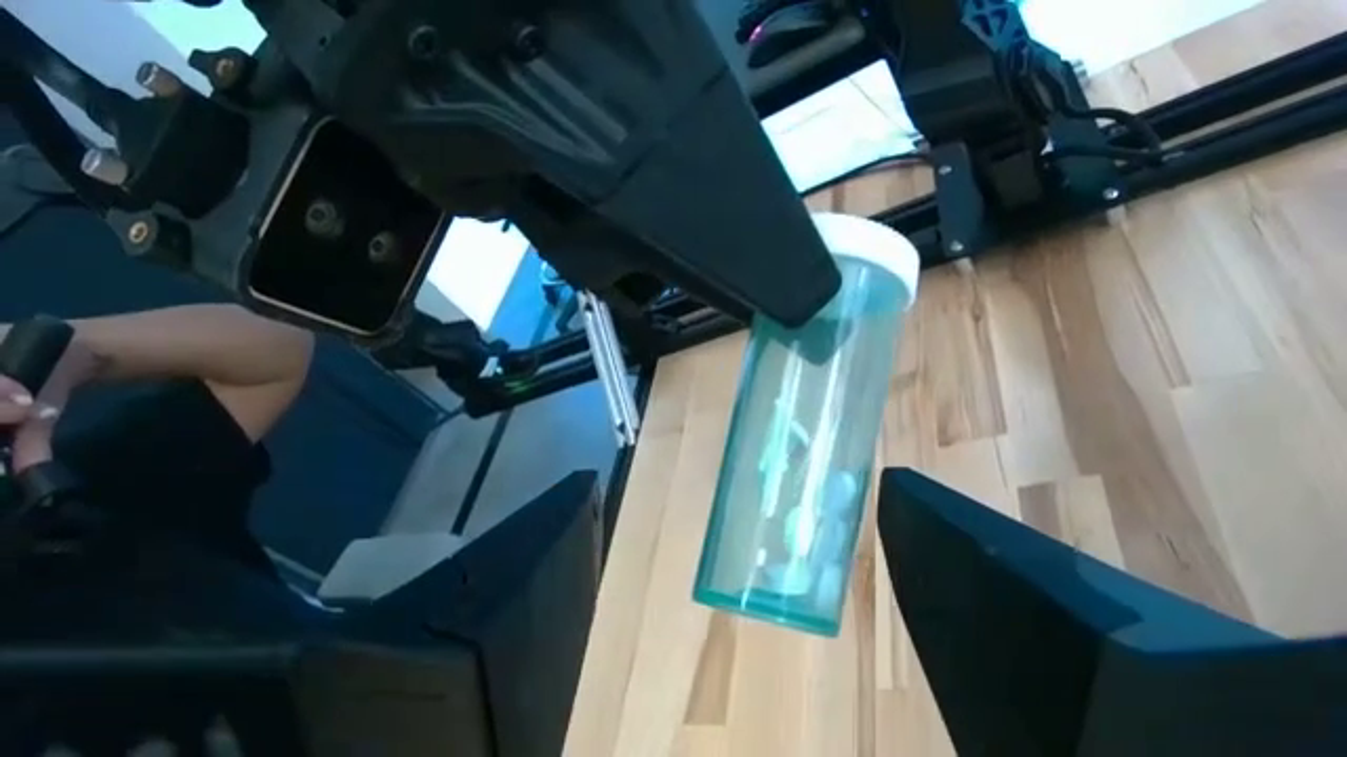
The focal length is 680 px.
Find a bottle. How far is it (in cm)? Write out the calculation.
Pixel: (788, 507)
Edge pixels: (762, 619), (854, 217)
Apparent size = sqrt((854 - 762)^2 + (619 - 217)^2) = 412 px
Physical size ≈ 6.8 cm
Depth = focal length * physical size / apparent size = 680 * 6.8 / 412 = 11.2 cm
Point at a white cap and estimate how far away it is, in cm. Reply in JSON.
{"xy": [863, 240], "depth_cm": 11.5}
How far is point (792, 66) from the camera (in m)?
0.830
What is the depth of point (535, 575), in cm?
7.1
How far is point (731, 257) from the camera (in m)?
0.111
